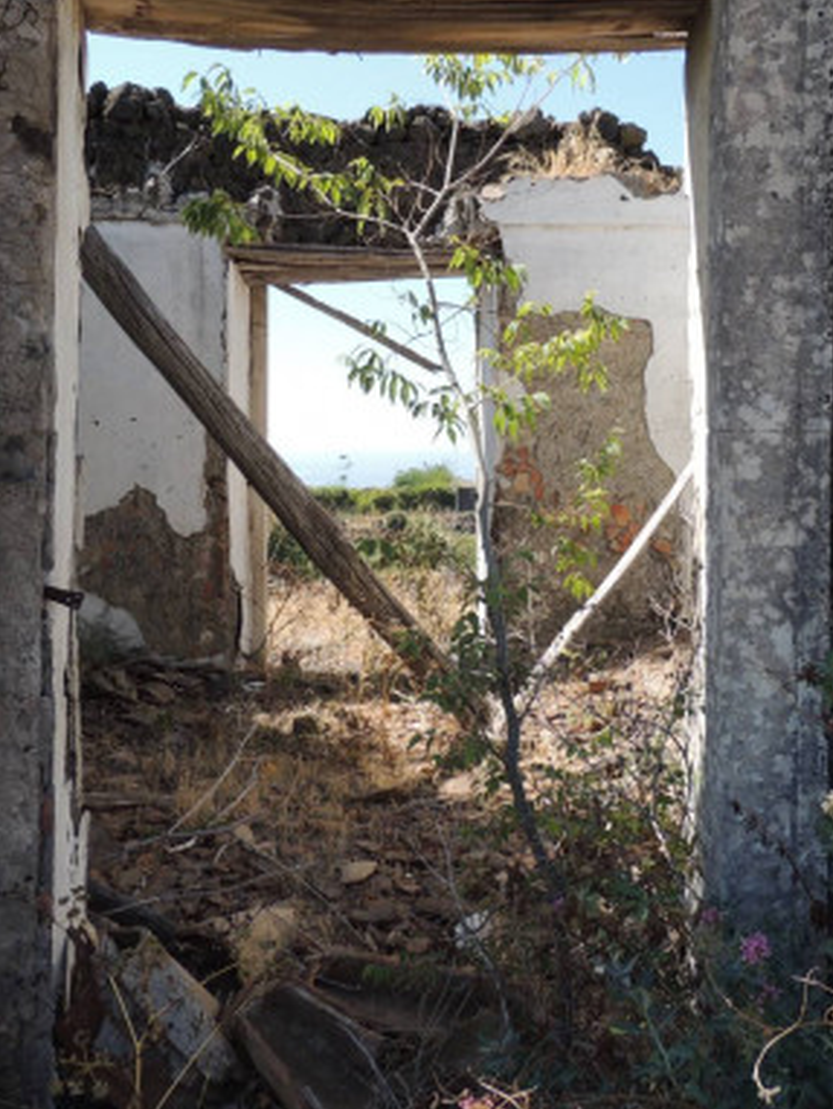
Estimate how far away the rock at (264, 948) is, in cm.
357.5
